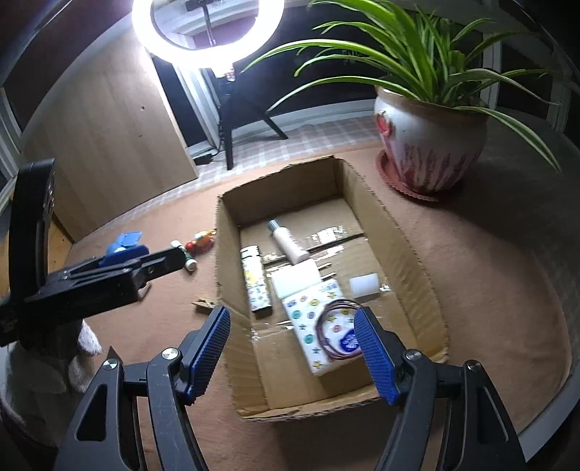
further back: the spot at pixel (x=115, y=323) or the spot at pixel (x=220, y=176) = the spot at pixel (x=220, y=176)
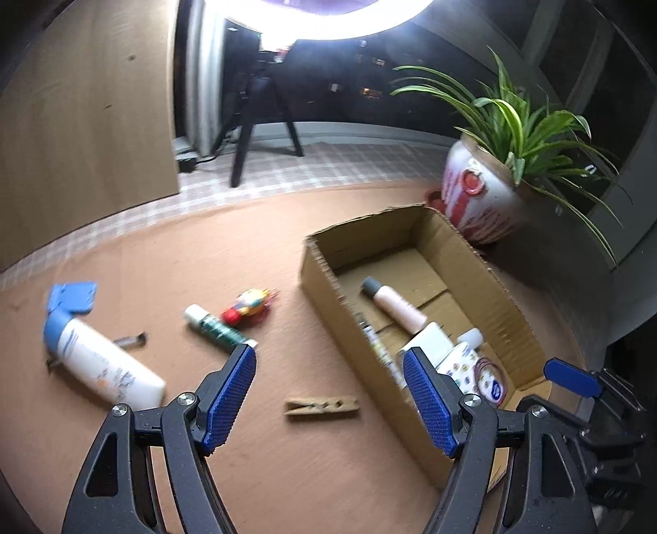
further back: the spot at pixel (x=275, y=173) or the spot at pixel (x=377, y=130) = the spot at pixel (x=377, y=130)
